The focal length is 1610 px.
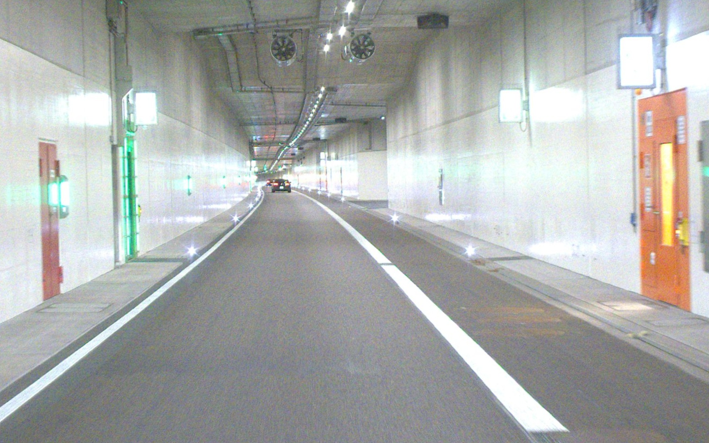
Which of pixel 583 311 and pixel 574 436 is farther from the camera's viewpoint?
pixel 583 311

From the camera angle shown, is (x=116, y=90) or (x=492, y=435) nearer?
(x=492, y=435)

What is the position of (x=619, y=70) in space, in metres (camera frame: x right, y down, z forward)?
(3.71, -2.11, 22.53)

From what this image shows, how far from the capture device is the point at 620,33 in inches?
886

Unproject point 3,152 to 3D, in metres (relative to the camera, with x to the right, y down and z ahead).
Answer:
(-3.62, -0.71, 16.50)

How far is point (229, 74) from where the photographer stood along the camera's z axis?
58840 mm

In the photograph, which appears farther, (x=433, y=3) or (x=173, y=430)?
(x=433, y=3)

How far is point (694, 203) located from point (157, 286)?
25.8 feet

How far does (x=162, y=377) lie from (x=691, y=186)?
7928 millimetres

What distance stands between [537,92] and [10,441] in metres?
21.6

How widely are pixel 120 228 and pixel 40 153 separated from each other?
7700mm

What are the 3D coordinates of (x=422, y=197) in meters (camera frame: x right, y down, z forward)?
(2.71, -0.97, 64.16)

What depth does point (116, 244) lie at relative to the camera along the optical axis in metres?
25.5

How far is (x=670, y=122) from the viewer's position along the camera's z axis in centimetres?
1948

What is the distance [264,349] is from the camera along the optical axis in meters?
14.6

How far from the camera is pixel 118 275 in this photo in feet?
80.8

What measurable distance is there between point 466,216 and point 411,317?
91.8 ft

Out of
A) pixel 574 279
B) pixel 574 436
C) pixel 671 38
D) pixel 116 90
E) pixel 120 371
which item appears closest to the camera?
pixel 574 436

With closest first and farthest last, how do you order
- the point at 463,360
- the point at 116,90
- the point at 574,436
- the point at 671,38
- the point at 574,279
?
the point at 574,436, the point at 463,360, the point at 671,38, the point at 574,279, the point at 116,90

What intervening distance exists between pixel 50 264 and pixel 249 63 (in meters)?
37.9

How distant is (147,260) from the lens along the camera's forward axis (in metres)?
28.7

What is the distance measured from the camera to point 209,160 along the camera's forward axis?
49.9 m

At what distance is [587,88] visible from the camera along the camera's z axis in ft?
82.2
